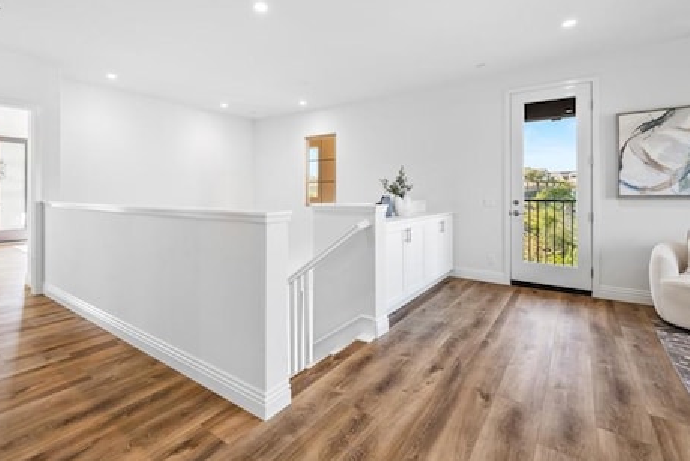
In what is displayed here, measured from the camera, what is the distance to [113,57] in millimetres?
3666

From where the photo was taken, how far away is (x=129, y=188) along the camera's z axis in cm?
517

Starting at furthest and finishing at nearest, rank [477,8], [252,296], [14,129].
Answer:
[14,129], [477,8], [252,296]

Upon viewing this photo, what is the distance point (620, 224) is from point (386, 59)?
3.10 metres

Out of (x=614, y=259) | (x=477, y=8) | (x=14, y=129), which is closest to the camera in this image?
(x=477, y=8)

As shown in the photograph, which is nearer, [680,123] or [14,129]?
[680,123]

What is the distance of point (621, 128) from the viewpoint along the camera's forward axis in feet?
12.9

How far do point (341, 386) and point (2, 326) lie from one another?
3045 mm

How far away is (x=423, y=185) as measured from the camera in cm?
529

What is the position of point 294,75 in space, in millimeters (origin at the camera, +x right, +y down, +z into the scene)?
(-684, -2045, 4485)

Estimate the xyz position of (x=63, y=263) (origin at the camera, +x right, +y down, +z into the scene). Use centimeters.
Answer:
(-294, 33, 354)

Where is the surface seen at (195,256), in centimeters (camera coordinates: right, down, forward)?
(-95, 15, 221)

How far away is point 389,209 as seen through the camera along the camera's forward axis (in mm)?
4036

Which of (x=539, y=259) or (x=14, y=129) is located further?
(x=14, y=129)

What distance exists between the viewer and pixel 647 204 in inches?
157

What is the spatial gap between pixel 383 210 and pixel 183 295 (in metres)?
1.66

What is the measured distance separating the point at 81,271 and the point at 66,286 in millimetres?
444

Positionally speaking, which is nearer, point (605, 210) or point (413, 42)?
point (413, 42)

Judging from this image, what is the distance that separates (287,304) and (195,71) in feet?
11.8

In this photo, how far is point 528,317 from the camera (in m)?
3.54

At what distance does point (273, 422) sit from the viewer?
1906 mm

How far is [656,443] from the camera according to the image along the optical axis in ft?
6.18

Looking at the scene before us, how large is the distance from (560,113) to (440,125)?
142cm
